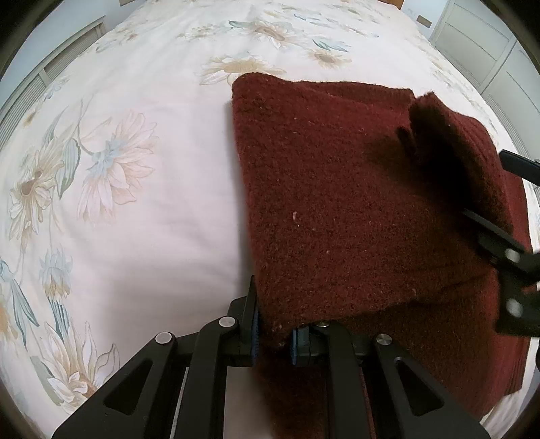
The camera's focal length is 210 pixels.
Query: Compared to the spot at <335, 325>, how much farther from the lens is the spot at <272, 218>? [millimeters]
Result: About 27 mm
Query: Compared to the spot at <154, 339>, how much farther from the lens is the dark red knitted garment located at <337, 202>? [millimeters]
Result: About 44 mm
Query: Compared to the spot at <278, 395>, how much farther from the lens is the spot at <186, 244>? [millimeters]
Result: About 31 mm
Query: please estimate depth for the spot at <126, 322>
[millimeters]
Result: About 93 mm
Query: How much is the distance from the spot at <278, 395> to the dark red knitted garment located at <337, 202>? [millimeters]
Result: About 109 mm
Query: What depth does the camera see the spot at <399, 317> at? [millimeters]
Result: About 92 mm
